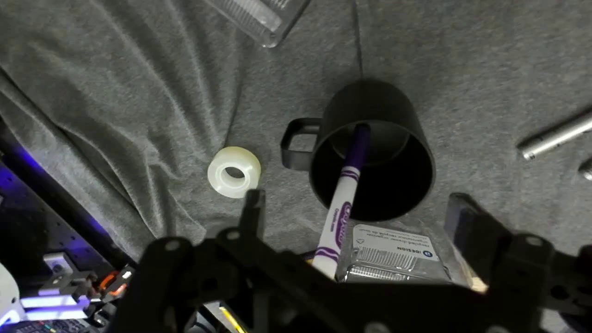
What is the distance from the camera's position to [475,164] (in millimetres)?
334

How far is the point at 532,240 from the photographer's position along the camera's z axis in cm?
11.6

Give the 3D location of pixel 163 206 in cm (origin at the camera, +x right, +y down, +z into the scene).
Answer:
(-15.6, 4.5, 39.8)

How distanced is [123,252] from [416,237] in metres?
0.375

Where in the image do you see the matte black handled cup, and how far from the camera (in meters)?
[391,173], 0.291 meters

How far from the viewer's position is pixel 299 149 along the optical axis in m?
0.350

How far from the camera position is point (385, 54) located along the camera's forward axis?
0.292 m

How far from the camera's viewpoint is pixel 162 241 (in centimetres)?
10.6

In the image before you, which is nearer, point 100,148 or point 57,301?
point 100,148

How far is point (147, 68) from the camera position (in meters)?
0.324

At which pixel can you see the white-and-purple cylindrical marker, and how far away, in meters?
[343, 199], 0.244 meters

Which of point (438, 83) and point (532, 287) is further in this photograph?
point (438, 83)

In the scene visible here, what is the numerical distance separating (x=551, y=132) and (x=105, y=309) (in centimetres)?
61.2

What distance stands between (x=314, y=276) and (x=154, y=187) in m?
0.338

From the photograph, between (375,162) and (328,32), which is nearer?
(328,32)

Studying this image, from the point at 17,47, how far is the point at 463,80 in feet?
1.357

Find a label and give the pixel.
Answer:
(393, 243)

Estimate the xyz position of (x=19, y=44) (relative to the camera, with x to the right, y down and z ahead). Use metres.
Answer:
(-0.262, -0.117, 0.322)

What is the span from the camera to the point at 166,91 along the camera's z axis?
32.9 centimetres

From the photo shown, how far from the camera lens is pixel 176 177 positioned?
38.6cm

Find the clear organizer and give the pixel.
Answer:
(407,269)
